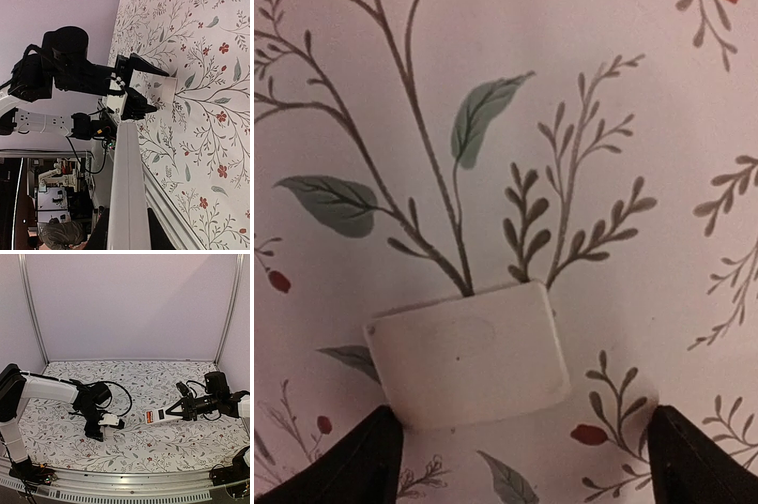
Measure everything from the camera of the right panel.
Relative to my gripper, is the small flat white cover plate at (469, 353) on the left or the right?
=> Left
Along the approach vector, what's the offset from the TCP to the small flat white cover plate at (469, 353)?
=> 0.3 inches
